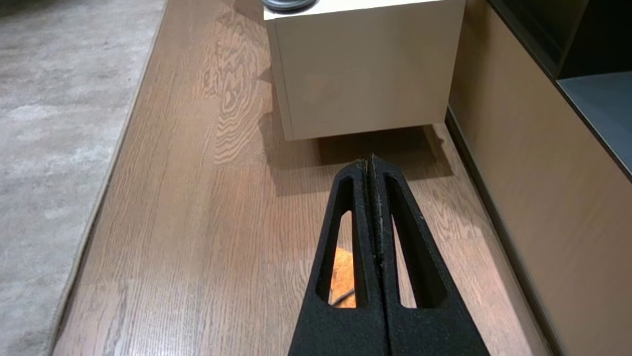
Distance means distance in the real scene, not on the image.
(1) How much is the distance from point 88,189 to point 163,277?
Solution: Approx. 36.0 cm
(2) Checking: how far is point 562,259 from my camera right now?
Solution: Approx. 67.1 cm
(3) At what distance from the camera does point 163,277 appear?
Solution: Approx. 89.9 cm
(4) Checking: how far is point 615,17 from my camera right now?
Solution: Approx. 57.8 cm
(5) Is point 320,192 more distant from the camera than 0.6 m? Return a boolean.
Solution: True
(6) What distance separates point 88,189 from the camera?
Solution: Approx. 108.5 cm
